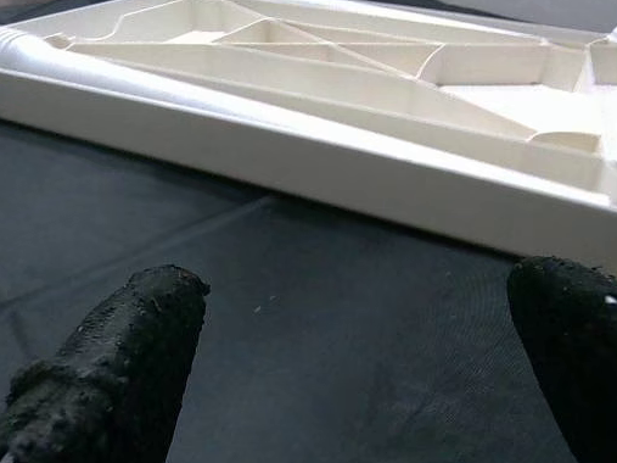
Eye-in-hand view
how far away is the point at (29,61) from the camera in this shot 33.0 cm.
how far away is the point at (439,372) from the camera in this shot 17.6 cm.
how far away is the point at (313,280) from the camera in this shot 21.6 cm.
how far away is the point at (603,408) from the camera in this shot 6.9 cm.
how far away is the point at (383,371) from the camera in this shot 17.6 cm.
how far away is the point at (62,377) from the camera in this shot 6.1 cm.
